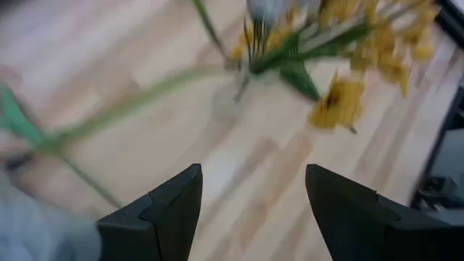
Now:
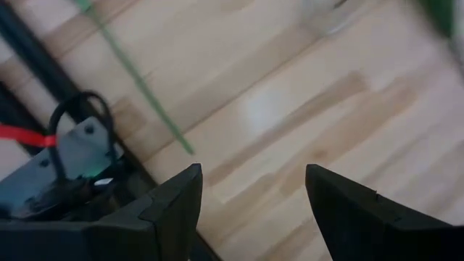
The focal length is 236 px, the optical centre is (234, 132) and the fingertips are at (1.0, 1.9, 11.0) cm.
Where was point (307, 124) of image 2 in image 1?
[243, 186]
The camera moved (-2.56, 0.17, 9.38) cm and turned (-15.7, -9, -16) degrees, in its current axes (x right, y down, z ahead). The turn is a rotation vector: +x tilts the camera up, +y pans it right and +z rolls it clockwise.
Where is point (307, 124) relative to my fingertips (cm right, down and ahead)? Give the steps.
Match in image 1: (243, 186)
Lens distortion: small
With the camera's turn undone = (243, 186) rotated by (15.7, 9, 16) degrees = (273, 127)
Disparity in x = 273 - 307 = -34 px
Pixels from centre = 273 - 234 = 39 px
Depth = (focal length * move right - pixels from centre * move ahead) / disparity = (236 * (-2.56) - 39 * 9.38) / (-34) = (-604.16 - 365.82) / (-34) = -969.98 / (-34) = 28.5 cm
Right of the camera = (x - centre x) * depth / focal length = (307 - 234) * 28.5 / 236 = 8.8 cm
Down from the camera = (y - centre y) * depth / focal length = (124 - 132) * 28.5 / 236 = -1.0 cm
From the fingertips = (right, down, depth) - fingertips = (8.8, -1.0, 28.5) - (1.0, 1.9, 11.0) = (7.8, -2.9, 17.5) cm
Between the fingers? no
